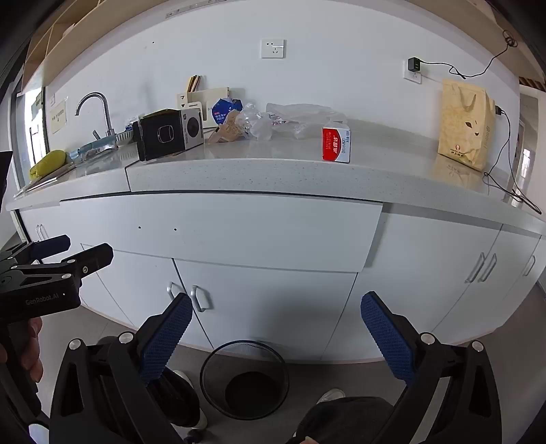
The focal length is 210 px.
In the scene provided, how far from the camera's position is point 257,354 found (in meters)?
0.688

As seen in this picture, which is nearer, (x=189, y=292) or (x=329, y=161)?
(x=329, y=161)

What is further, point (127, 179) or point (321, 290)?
point (321, 290)

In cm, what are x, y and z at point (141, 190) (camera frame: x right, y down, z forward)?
(-23.9, -8.0, 31.7)

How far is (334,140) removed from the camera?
253mm

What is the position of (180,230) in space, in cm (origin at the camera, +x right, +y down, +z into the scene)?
(-17.5, -0.9, 36.7)

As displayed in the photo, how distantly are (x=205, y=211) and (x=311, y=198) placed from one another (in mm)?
171

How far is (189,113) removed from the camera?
33.5 centimetres

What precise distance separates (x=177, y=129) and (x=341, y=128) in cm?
28.0

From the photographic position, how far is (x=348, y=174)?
0.878 ft

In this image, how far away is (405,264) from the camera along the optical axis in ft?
1.233

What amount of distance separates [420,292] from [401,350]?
49.3 centimetres

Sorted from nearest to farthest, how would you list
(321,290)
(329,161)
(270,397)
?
(329,161), (321,290), (270,397)

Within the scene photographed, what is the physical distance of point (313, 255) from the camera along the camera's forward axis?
37.3 centimetres

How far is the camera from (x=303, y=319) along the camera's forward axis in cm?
51.8

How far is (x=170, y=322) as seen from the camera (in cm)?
7.9

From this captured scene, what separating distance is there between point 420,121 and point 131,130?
128.5 cm
